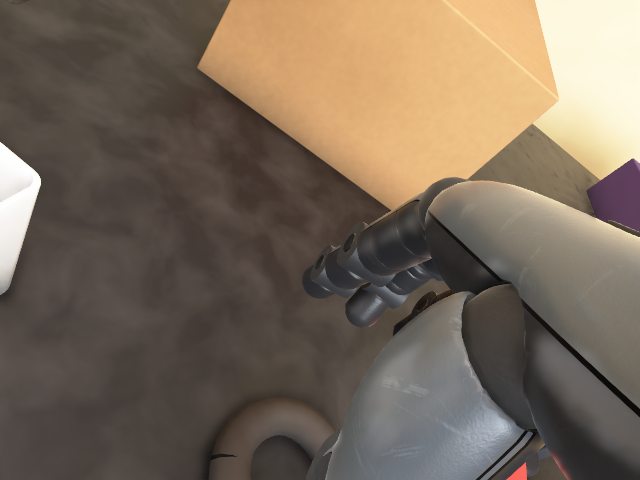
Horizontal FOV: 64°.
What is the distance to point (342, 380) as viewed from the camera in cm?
35.8

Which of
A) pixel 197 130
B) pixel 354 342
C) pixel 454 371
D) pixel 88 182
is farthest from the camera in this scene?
pixel 197 130

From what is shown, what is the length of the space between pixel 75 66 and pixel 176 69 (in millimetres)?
90

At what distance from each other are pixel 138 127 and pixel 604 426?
0.38 m

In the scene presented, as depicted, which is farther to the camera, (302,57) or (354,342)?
(302,57)

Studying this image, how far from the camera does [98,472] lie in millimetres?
244

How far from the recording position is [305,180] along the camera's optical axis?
0.47m

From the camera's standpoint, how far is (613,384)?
0.199 feet

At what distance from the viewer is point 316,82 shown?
44.8 centimetres

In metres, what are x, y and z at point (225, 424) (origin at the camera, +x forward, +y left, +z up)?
(0.281, 0.052, -0.102)

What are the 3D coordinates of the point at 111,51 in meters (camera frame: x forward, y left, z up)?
(0.418, 0.171, 0.155)

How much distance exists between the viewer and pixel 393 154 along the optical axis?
18.64 inches

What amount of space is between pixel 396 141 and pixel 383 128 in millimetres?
17

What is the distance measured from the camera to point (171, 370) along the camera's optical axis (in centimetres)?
29.3

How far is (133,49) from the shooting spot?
1.425 ft

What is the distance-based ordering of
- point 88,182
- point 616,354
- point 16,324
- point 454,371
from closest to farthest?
1. point 616,354
2. point 454,371
3. point 16,324
4. point 88,182

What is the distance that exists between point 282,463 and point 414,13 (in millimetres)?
334

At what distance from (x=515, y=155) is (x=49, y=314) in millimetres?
722

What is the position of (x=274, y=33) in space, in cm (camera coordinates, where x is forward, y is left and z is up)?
(42.9, 3.8, 17.4)

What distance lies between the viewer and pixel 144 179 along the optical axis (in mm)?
361

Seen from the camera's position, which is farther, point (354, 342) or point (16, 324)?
point (354, 342)

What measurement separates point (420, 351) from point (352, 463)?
2.7cm

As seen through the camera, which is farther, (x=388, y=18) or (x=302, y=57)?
(x=302, y=57)
